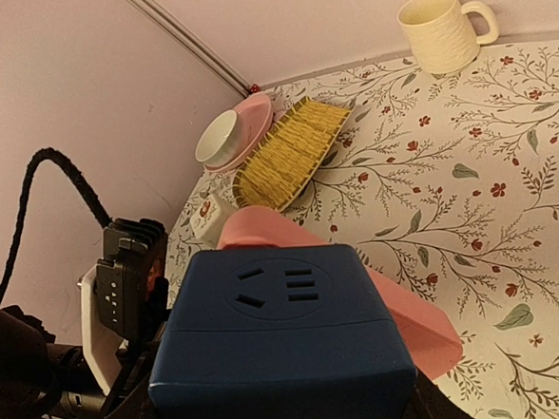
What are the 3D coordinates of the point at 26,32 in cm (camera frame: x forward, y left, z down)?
(46.4, 53.5, -36.7)

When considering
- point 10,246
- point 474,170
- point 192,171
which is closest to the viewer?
point 474,170

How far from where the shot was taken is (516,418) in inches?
6.47

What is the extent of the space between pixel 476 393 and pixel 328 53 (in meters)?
0.59

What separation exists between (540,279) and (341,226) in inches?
9.12

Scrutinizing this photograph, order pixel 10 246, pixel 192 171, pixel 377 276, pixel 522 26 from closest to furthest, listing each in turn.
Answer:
pixel 377 276 → pixel 522 26 → pixel 10 246 → pixel 192 171

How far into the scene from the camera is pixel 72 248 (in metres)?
0.61

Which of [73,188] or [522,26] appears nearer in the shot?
[522,26]

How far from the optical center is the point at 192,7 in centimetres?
59.6

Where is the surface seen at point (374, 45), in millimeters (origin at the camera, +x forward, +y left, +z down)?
(503, -166, -288)

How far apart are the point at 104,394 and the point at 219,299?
0.14 meters

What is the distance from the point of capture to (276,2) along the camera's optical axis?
0.50m

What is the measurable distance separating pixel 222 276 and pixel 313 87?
56.2cm

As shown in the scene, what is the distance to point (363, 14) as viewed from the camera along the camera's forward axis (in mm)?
451

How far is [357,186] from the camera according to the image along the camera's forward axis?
39.6 cm

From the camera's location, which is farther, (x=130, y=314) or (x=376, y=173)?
(x=376, y=173)

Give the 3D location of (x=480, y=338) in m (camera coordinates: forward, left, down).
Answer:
(0.219, -0.166, 0.108)

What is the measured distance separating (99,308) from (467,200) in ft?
1.04

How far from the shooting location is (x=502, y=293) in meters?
0.22

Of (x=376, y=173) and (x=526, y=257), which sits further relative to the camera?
(x=376, y=173)

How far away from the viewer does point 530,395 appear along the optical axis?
0.17 m

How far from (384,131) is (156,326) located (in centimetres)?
36.6

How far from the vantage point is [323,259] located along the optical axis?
0.321ft
